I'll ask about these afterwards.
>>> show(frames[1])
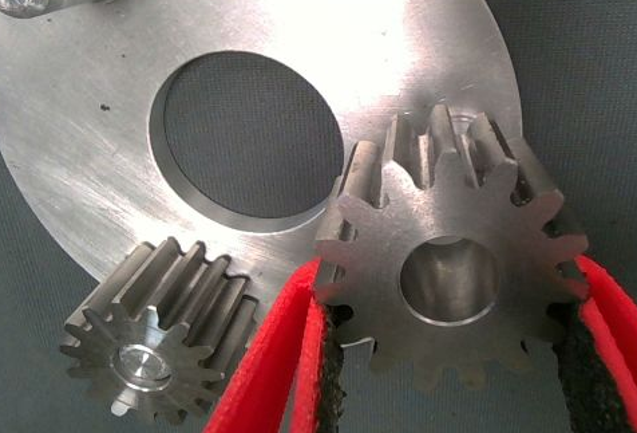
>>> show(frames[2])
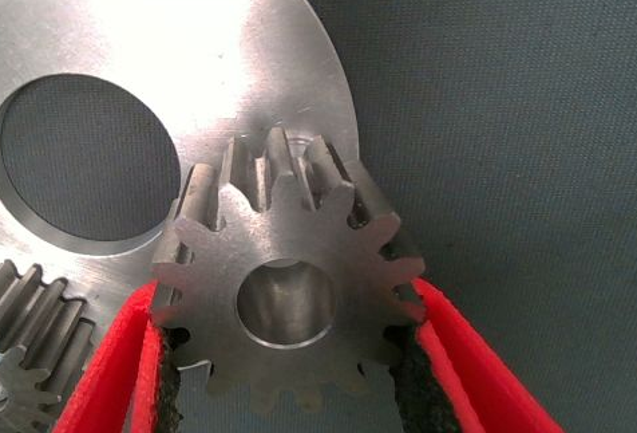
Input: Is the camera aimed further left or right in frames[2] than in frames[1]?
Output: Right
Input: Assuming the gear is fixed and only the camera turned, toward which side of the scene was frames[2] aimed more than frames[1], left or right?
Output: Right
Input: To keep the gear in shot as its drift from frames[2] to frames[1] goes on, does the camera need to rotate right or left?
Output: Right
